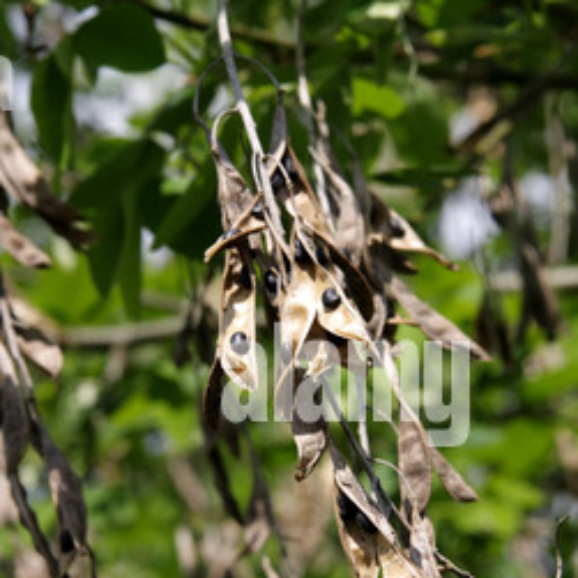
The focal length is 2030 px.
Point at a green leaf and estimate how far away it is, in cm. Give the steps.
Position in the image: (120, 40)
Opposite edges: (74, 37), (162, 42)
Apparent size = √((162 − 74)² + (42 − 37)²) = 88 px
True size ≈ 2.6 cm
Depth = focal length × true size ÷ apparent size = 2030 × 2.6 ÷ 88 = 60.0 cm
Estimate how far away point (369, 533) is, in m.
0.45
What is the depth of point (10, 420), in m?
0.52
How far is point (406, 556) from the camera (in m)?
0.45
